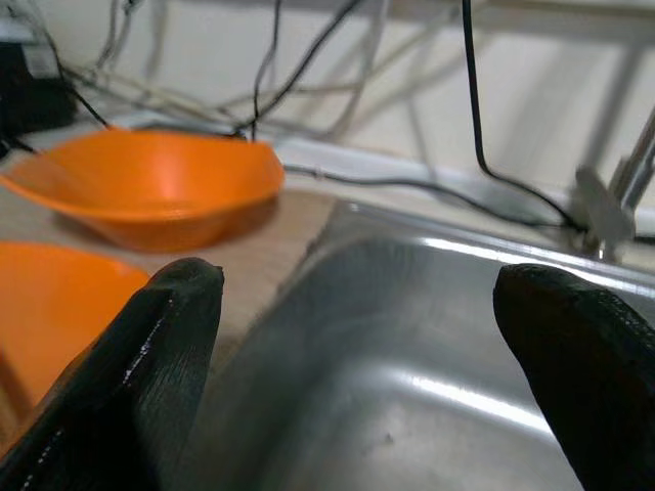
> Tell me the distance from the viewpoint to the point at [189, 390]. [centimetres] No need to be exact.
8cm.
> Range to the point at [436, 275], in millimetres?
377mm.
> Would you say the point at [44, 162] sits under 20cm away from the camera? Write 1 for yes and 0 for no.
0
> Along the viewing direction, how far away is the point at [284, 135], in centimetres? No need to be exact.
50cm.
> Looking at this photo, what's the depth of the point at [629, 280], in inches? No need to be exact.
13in.
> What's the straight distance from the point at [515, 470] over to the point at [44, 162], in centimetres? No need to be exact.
46cm.
